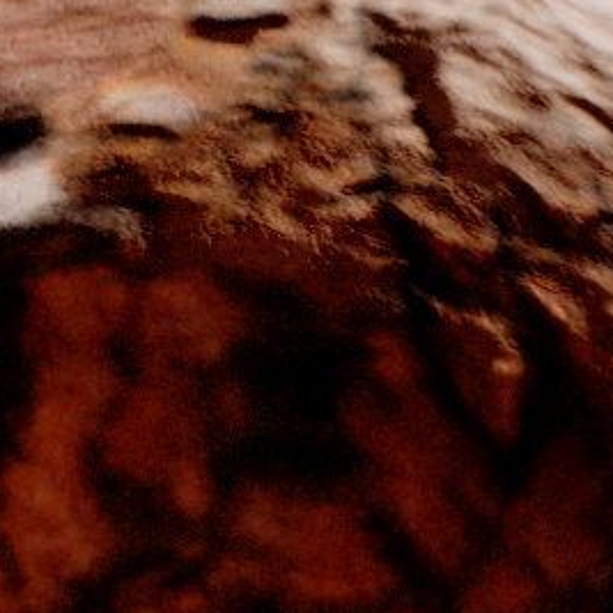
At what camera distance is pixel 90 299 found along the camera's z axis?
2443mm

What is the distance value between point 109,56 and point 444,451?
7.71ft

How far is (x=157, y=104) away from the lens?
3179 mm

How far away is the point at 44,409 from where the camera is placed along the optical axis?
256 centimetres

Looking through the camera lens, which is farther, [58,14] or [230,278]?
[58,14]

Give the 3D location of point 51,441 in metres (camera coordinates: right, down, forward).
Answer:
(-0.91, 0.48, 2.59)

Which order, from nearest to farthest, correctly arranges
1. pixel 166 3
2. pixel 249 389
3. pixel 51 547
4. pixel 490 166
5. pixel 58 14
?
1. pixel 249 389
2. pixel 51 547
3. pixel 490 166
4. pixel 58 14
5. pixel 166 3

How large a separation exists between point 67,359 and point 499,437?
1423 mm

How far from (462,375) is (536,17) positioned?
292 centimetres

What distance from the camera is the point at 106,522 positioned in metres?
2.60

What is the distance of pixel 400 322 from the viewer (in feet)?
8.26

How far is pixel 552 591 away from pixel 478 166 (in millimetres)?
1583

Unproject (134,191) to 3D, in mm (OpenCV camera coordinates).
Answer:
(-666, -441, 2747)

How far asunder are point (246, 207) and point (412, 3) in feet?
7.42

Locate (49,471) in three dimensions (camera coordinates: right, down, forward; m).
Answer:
(-0.92, 0.58, 2.62)

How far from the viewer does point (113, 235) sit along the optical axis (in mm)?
2568

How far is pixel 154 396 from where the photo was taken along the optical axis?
2.50 metres

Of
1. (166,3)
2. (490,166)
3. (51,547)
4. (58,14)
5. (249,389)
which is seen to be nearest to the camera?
(249,389)

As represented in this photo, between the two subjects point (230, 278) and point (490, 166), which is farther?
point (490, 166)

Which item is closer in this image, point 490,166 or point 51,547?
point 51,547

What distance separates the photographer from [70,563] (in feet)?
8.66

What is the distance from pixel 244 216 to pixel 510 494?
1244 mm

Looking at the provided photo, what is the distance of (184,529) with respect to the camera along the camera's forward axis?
2560mm
